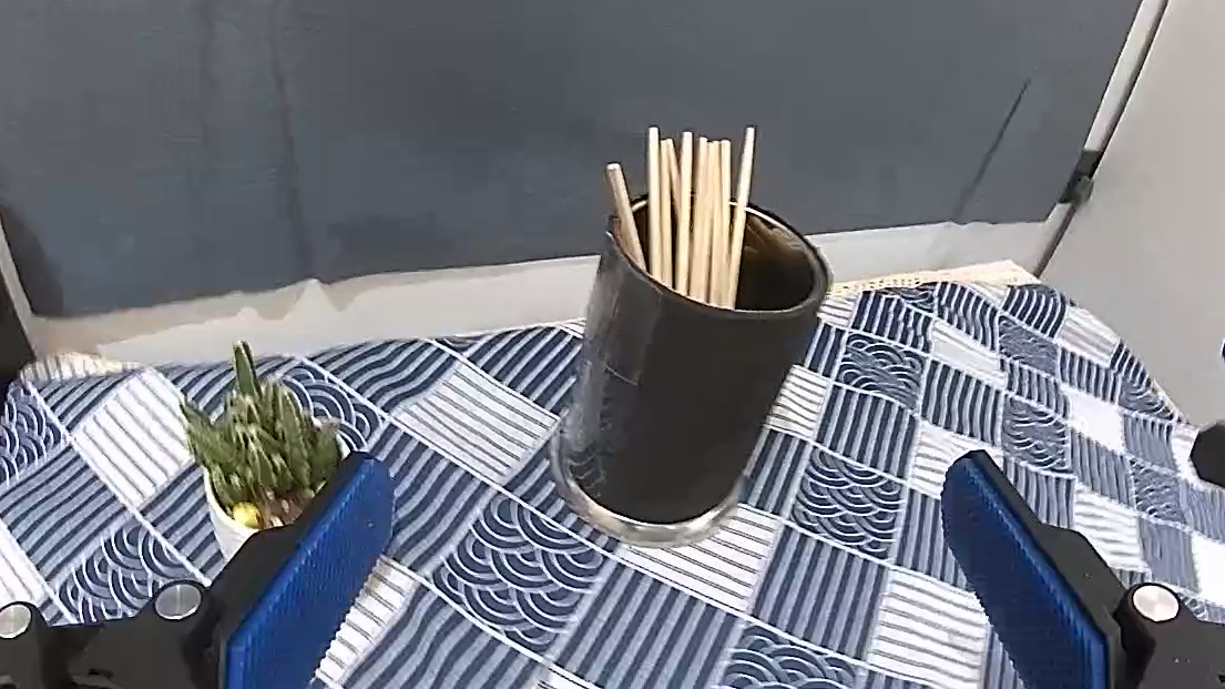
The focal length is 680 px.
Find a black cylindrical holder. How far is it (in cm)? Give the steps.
Position in the image: (675, 387)
Edge pixels: (584, 337), (773, 402)
Size in pixels = sqrt((773 - 584)**2 + (402 - 337)**2) = 200 px
Physical size ~ 9.5 cm
Distance = focal length * physical size / size in pixels = 680 * 9.5 / 200 = 32.3 cm
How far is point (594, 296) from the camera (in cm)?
32.6
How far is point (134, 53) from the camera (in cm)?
29.4
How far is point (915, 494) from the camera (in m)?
0.43
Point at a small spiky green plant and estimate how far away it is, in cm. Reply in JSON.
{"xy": [263, 453], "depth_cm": 22.7}
